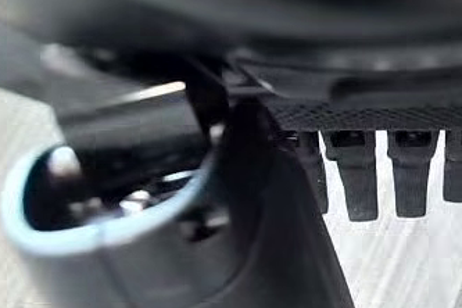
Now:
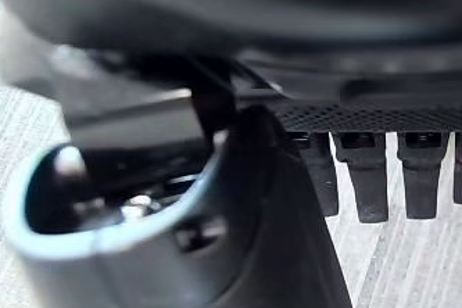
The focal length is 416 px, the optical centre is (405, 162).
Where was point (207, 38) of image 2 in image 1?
on the gripper
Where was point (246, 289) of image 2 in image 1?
on the gripper
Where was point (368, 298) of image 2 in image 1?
out of view
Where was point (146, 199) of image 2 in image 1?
moved
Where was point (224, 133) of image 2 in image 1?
on the gripper
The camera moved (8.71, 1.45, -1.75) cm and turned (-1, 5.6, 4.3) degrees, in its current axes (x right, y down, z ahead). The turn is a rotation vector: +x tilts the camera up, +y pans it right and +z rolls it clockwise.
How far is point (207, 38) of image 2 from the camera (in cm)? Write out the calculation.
Same point in image 1: it moves with the camera, so can't triangulate
Estimated depth ≈ 5.2 cm
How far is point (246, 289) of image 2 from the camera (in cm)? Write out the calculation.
Same point in image 1: it moves with the camera, so can't triangulate
Estimated depth ≈ 5.7 cm
